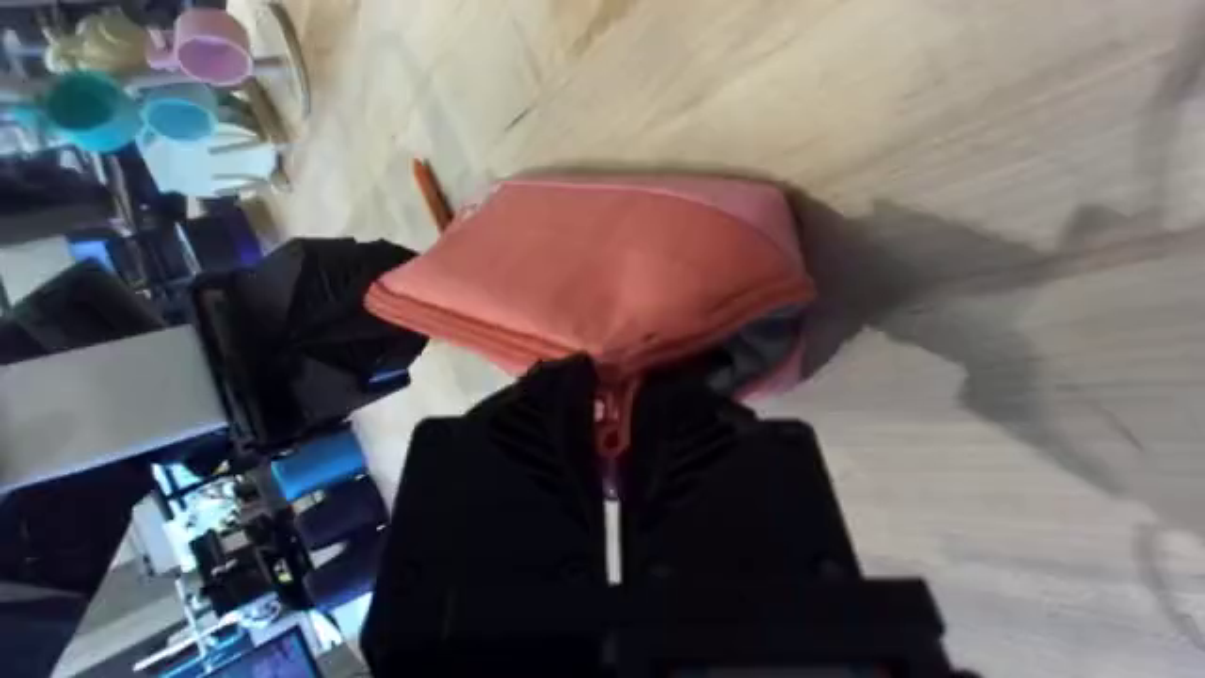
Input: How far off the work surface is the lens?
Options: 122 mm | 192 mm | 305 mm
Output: 192 mm
